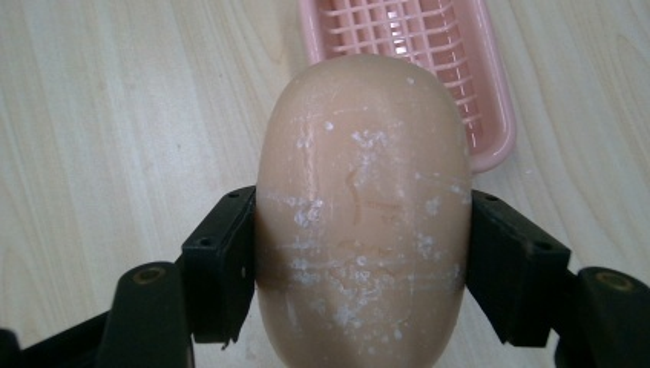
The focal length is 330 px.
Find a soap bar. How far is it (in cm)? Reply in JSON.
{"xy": [364, 198], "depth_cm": 7.0}
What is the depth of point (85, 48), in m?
0.189
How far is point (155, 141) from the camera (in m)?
0.183
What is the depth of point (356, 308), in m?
0.069
